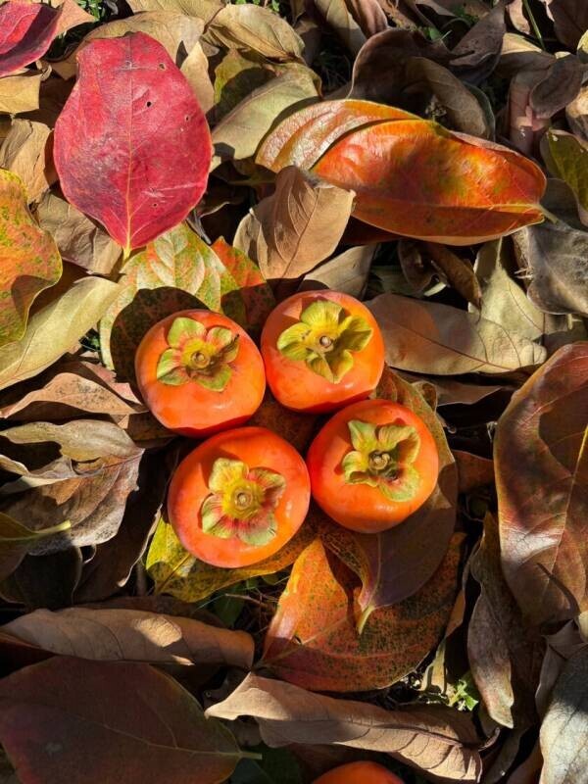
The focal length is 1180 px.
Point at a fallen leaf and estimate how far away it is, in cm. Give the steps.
Location: (405, 541)
Endpoints: (360, 629), (428, 406)
Apparent span = sqrt((428 - 360)^2 + (629 - 406)^2) = 233 px
Real span ≈ 11.4 cm
Distance = focal length * real span / apparent span = 1180 * 11.4 / 233 = 57.7 cm
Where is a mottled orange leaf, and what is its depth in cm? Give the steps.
Location: (332, 631)
Endpoints: (266, 643), (452, 606)
Apparent span = sqrt((452 - 266)^2 + (643 - 606)^2) = 190 px
Real span ≈ 9.4 cm
Distance = focal length * real span / apparent span = 1180 * 9.4 / 190 = 58.4 cm
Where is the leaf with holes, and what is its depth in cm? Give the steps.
Location: (132, 140)
Endpoints: (122, 38), (140, 246)
Apparent span = sqrt((140 - 122)^2 + (246 - 38)^2) = 209 px
Real span ≈ 10.5 cm
Distance = focal length * real span / apparent span = 1180 * 10.5 / 209 = 59.3 cm
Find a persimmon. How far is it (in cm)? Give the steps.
Location: (239, 497)
Endpoints: (182, 543), (295, 451)
Apparent span = sqrt((295 - 182)^2 + (543 - 451)^2) = 146 px
Real span ≈ 6.8 cm
Distance = focal length * real span / apparent span = 1180 * 6.8 / 146 = 55.0 cm
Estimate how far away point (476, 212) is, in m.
0.603
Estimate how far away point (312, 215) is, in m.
0.581
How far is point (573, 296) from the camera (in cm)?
60.1
